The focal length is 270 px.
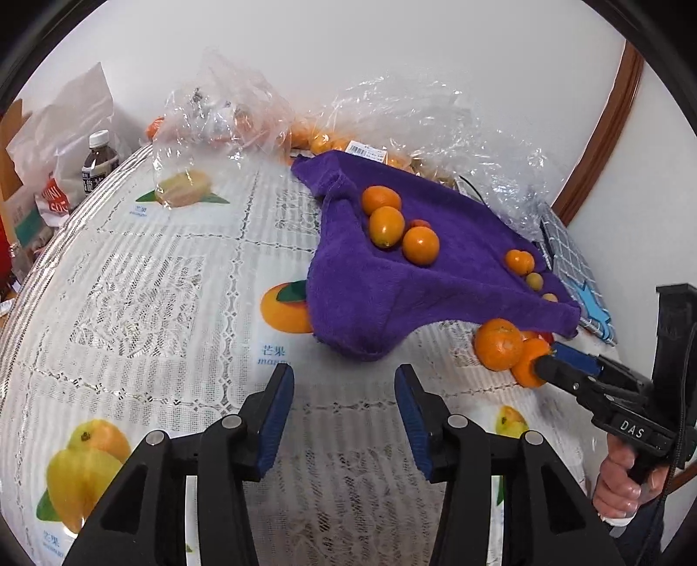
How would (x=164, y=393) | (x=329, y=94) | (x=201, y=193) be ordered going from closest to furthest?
(x=164, y=393), (x=201, y=193), (x=329, y=94)

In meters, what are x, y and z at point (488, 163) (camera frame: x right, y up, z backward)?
(0.250, 0.242, -0.371)

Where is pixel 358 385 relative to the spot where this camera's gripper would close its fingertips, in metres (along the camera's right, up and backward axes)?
(0.008, -0.010, -0.009)

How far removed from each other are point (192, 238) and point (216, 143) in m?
0.134

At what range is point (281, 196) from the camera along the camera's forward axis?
0.243 m

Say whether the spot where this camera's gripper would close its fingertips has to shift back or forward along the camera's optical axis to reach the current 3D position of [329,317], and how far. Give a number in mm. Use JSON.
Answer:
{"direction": "forward", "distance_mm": 19}

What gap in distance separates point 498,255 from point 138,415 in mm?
405

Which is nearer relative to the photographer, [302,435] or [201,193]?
[302,435]

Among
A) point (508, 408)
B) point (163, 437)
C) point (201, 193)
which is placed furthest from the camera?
point (201, 193)

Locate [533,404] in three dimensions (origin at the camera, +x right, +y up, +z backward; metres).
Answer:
(0.160, -0.087, -0.174)

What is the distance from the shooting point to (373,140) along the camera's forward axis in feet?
1.196

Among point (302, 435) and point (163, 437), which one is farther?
point (302, 435)

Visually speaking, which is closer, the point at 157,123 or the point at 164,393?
the point at 164,393

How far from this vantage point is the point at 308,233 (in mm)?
215

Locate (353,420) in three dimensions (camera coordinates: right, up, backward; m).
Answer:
(0.004, -0.059, -0.125)

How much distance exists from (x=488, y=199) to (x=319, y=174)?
281mm

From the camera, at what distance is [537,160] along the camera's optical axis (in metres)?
0.286

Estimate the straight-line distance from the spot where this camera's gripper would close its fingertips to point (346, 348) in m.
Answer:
0.013

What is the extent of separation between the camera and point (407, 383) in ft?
0.325

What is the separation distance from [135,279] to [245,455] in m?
0.135

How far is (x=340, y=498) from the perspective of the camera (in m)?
0.095

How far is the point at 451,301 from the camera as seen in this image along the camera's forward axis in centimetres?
18.1

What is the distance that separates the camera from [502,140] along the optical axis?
1.067ft

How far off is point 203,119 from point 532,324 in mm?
414

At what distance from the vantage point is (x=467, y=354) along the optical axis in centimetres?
18.6

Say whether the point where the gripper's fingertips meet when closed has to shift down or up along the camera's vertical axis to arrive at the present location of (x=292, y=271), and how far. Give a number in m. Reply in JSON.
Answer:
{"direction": "up", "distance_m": 0.055}

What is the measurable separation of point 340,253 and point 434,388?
10.2 centimetres
